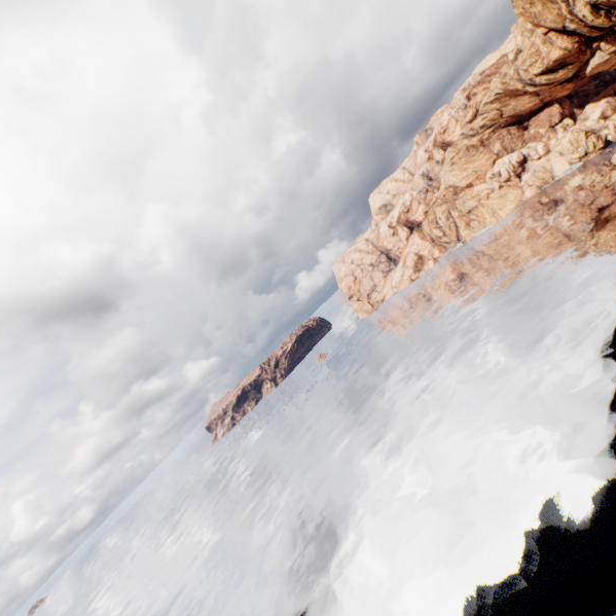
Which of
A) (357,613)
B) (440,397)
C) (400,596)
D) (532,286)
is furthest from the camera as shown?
(532,286)

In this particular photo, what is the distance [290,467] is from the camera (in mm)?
73978

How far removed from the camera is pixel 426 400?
53.4m

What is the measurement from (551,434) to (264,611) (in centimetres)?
4076

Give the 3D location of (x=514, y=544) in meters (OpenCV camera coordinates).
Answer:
(16.42, 18.81, 26.28)

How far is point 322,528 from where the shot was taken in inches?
1845

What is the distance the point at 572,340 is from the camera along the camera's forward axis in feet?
130

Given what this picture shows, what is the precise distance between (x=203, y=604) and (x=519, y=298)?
74918mm

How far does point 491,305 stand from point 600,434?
1490 inches

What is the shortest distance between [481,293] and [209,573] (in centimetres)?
7843

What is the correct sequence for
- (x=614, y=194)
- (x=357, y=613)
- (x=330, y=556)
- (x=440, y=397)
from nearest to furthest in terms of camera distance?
1. (x=357, y=613)
2. (x=330, y=556)
3. (x=440, y=397)
4. (x=614, y=194)

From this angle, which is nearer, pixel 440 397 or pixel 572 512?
pixel 572 512

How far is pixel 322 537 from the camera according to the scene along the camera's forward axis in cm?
4517

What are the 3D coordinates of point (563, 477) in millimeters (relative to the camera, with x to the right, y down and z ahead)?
(21231, 14142, 27716)

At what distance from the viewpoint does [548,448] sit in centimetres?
3077

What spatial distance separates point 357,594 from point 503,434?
2265 centimetres

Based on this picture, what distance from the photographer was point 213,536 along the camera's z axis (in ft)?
248

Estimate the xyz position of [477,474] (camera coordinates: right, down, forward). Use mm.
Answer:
(17587, 17287, 34306)

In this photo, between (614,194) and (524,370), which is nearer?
(524,370)

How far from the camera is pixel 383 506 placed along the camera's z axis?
135 feet

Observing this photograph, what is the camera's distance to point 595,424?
29.3 metres

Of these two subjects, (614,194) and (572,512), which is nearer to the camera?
(572,512)

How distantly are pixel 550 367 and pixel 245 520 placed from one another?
64235 mm
